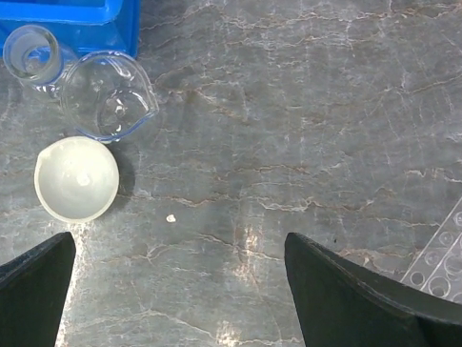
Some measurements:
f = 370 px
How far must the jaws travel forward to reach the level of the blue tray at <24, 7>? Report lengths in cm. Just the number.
14.5
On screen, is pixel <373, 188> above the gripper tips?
yes
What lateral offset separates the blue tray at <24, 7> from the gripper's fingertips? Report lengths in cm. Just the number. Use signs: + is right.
-9.1
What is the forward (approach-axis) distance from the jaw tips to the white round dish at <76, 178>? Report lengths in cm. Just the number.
11.3
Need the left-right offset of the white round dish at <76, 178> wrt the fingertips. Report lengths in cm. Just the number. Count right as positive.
-7.9
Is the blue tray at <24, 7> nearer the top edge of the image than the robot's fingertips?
yes
